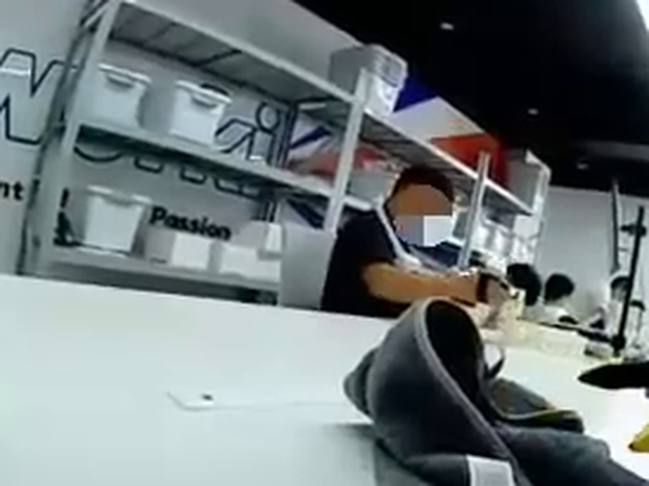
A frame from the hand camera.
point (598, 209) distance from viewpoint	5672 millimeters
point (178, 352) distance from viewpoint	579 millimeters
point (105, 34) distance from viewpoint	1786 millimeters
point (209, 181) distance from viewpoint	2991 millimeters
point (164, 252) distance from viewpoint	2349 millimeters
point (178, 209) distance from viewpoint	2863 millimeters
